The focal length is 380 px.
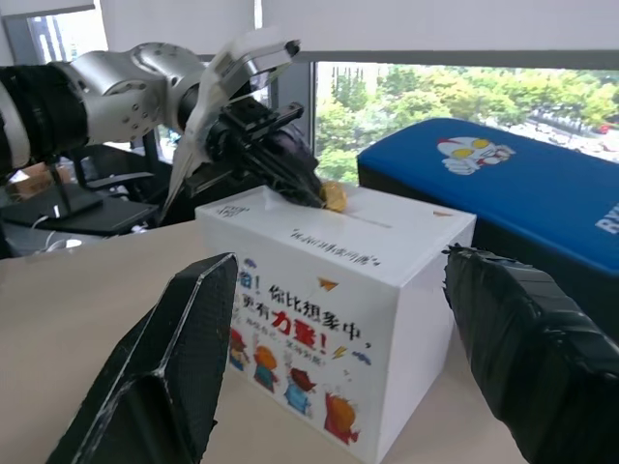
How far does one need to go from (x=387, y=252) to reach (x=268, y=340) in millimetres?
111

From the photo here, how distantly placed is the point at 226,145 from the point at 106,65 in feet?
0.353

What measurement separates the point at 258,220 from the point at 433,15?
0.571 meters

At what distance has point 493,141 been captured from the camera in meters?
0.445

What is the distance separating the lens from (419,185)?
0.417 meters

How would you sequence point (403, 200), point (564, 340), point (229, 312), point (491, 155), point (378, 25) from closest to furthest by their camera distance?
point (564, 340), point (229, 312), point (403, 200), point (491, 155), point (378, 25)

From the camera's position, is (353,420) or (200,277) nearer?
(200,277)

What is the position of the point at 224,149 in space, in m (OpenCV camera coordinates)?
(-0.059, -0.064, 0.283)

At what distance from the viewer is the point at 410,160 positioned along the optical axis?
1.452 feet

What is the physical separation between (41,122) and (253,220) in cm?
15.5

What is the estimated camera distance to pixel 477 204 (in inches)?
14.34

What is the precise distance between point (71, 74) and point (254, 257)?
7.29 inches

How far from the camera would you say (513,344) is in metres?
0.070

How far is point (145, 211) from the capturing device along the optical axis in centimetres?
89.0

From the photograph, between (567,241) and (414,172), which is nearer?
(567,241)

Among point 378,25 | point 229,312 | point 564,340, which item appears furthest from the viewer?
point 378,25

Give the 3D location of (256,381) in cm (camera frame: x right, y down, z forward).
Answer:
(-3.7, 11.4, 29.8)

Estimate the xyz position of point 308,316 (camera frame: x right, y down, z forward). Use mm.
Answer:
(2, 50, 238)

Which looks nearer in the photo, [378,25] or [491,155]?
[491,155]

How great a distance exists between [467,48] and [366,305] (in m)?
0.576

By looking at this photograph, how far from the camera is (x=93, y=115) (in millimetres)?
271

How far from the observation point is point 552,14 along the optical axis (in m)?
0.516

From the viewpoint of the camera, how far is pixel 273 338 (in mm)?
268
